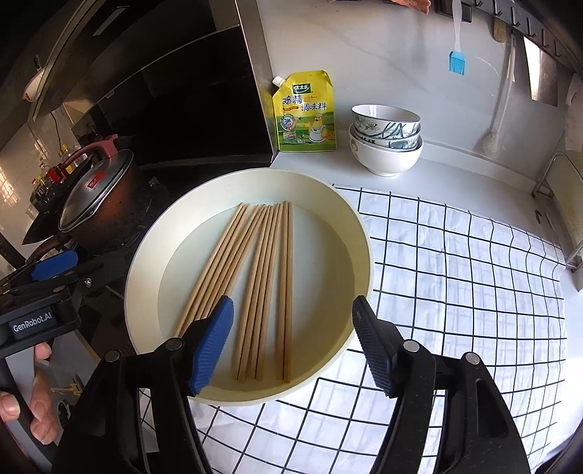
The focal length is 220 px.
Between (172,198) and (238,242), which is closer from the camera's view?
(238,242)

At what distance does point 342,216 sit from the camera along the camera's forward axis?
25.6cm

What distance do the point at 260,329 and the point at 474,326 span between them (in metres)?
0.268

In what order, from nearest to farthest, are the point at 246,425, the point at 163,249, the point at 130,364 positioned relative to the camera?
the point at 130,364
the point at 246,425
the point at 163,249

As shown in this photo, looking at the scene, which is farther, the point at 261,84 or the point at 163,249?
the point at 261,84

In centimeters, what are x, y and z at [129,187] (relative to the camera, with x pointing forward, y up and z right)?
(27.3, 9.5, -25.5)

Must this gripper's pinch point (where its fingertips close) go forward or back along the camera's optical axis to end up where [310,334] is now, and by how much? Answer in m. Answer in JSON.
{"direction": "forward", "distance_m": 0.088}

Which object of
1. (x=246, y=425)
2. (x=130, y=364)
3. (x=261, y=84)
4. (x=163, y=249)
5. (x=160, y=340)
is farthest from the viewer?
(x=261, y=84)

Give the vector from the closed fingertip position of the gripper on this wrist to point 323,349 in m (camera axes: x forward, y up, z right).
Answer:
(0.078, -0.064, 0.030)

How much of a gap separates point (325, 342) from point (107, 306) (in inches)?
15.12

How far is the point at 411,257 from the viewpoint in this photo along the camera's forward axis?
0.273 metres

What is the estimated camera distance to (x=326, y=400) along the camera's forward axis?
0.638 ft

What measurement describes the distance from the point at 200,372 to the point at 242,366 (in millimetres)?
155

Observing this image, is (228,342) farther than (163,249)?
No

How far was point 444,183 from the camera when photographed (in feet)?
1.142

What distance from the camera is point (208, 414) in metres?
0.191

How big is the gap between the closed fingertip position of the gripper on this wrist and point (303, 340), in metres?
0.103

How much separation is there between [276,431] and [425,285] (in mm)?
247

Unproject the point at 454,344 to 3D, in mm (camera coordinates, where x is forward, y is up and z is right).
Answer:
(199, -115, 194)

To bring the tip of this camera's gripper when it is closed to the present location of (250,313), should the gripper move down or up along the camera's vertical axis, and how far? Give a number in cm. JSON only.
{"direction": "down", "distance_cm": 3.4}

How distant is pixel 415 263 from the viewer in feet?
0.879

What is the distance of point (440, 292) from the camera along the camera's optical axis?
23.8 cm

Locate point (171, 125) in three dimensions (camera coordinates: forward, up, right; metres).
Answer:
(0.415, 0.290, -0.285)

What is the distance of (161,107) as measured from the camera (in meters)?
0.374

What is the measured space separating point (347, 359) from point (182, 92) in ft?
1.776

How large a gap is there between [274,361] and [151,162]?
63.7cm

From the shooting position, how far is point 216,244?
302 mm
